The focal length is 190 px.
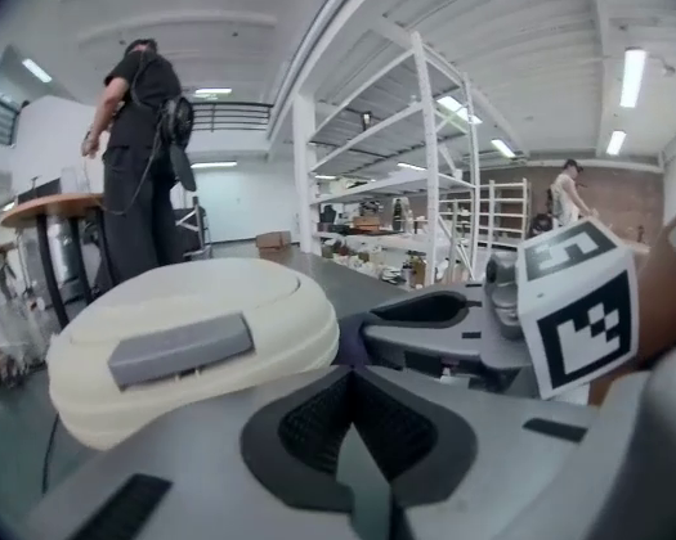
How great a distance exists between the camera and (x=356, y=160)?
199.6 centimetres

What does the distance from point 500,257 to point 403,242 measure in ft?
3.95

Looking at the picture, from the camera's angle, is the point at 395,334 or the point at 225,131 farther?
the point at 225,131

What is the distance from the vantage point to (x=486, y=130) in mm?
3011

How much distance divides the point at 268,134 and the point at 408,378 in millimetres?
5248

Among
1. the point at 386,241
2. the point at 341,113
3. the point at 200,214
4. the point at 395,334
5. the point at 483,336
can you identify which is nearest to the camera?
the point at 483,336

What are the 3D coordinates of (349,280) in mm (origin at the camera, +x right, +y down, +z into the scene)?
(89, 85, 1486)

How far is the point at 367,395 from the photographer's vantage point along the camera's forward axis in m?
0.09

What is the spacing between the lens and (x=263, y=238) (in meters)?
2.98

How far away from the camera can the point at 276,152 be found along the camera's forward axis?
4542 millimetres

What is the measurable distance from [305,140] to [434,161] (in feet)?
7.00

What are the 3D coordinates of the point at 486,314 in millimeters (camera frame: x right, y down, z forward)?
(106, 32, 116)

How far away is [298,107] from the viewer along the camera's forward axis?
7.396 ft

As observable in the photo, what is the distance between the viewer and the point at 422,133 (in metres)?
1.26

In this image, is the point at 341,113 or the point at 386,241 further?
the point at 341,113

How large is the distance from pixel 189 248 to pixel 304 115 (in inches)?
93.26

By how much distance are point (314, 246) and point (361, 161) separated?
1.30 m

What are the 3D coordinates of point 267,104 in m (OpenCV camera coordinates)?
(-1.819, -4.145, 3.877)

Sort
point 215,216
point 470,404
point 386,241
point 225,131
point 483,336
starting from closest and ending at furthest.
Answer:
point 470,404 < point 483,336 < point 386,241 < point 225,131 < point 215,216

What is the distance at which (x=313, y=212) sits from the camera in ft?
8.69

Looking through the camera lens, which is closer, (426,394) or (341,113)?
(426,394)

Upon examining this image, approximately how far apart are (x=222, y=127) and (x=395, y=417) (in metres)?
5.67

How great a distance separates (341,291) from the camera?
1.29 metres
